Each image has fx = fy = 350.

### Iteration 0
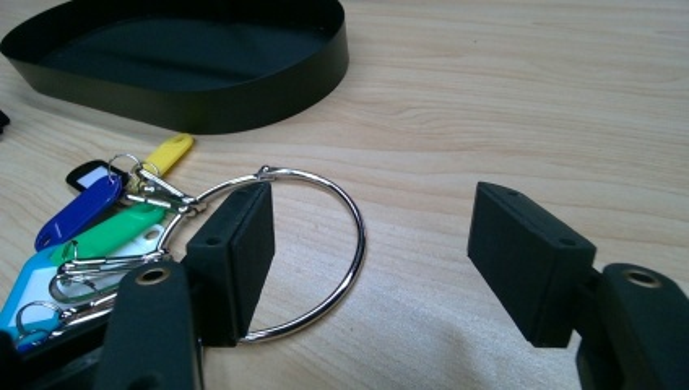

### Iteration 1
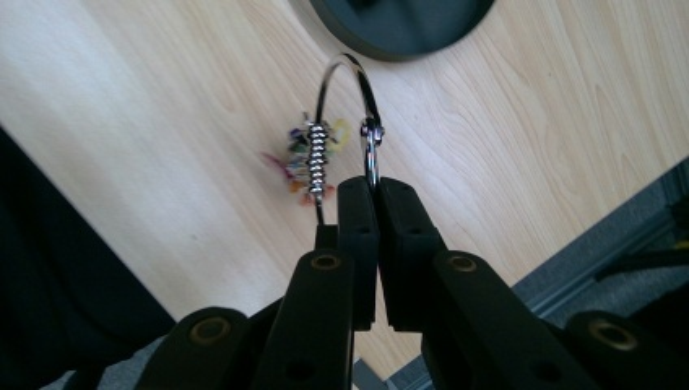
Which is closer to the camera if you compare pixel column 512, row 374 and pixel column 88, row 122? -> pixel column 512, row 374
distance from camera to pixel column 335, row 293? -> 6.4 centimetres
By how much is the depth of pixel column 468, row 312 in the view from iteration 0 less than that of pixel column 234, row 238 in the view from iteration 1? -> 16.3 centimetres
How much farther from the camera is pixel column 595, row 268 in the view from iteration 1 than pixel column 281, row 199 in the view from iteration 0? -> 106.8 centimetres
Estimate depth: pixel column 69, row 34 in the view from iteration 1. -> 24.0 centimetres
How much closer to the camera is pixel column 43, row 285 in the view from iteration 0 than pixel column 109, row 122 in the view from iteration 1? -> 11.8 centimetres
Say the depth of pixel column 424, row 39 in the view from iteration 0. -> 26.5 centimetres
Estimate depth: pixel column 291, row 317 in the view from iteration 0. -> 12.8 centimetres
